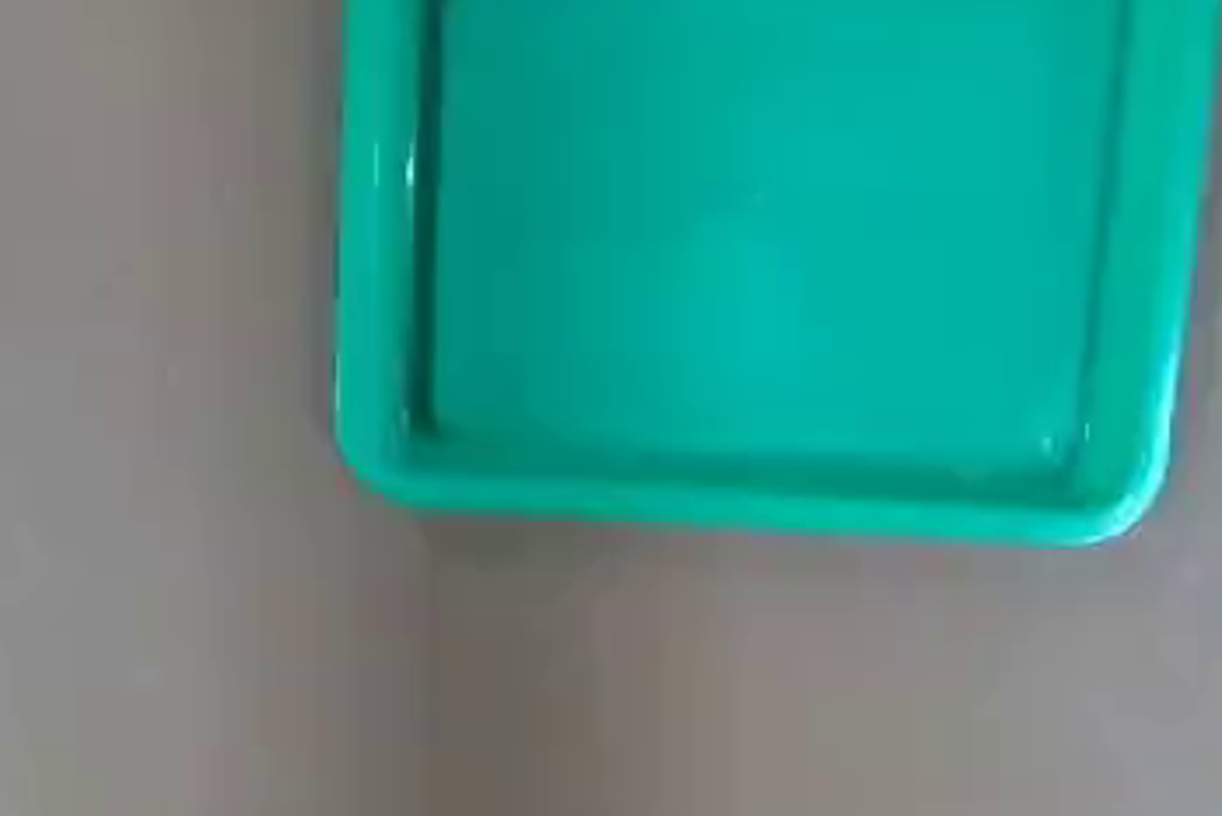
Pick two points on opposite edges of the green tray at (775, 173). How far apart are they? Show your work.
Physical span ~ 33.8 cm
Opposite edges: (343, 156), (1203, 207)
Span in the image = sqrt((1203 - 343)**2 + (207 - 156)**2) = 862 px
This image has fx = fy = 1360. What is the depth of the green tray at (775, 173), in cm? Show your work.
Depth = focal length * physical span / span in the image = 1360 * 33.8 / 862 = 53.3 cm
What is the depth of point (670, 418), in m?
0.566
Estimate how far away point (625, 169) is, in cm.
55.3
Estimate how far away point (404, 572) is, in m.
0.583
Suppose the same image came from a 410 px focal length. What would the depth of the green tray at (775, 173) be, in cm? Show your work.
Depth = focal length * physical span / span in the image = 410 * 33.8 / 862 = 16.1 cm
